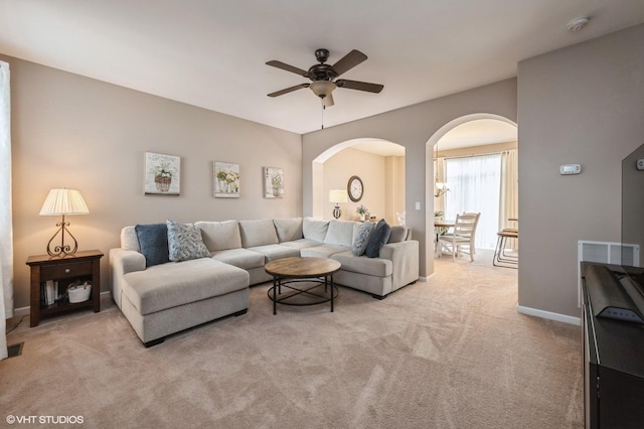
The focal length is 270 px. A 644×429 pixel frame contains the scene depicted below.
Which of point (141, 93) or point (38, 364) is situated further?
point (141, 93)

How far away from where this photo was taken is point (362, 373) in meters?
1.88

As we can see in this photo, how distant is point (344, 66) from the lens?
2318 mm

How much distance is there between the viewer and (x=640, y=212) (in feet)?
4.83

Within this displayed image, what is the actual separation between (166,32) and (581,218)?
4145mm

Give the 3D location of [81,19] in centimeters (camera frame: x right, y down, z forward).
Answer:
(-196, -158, 219)

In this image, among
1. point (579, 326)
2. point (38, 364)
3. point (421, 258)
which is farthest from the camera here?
point (421, 258)

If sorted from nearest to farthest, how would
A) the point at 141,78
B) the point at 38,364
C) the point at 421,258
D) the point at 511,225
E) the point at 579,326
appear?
the point at 38,364
the point at 579,326
the point at 141,78
the point at 421,258
the point at 511,225

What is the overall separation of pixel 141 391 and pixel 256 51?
2.91 m

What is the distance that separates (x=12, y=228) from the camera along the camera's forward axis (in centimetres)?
278

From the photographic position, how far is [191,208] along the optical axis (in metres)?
4.15

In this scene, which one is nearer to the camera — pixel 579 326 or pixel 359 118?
pixel 579 326

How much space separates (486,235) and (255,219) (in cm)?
576

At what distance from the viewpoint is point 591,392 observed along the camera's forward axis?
3.00 feet

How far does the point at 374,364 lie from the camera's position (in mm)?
1984

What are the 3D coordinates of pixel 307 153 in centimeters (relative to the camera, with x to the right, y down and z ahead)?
(-31, -129, 572)

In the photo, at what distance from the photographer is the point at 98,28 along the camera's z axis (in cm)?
230

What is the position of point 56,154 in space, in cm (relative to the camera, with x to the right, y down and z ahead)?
(-297, -67, 303)

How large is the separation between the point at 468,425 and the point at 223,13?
10.4 feet

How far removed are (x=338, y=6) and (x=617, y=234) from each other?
10.1 ft

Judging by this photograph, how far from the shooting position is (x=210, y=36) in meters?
2.41

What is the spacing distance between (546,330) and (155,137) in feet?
16.5
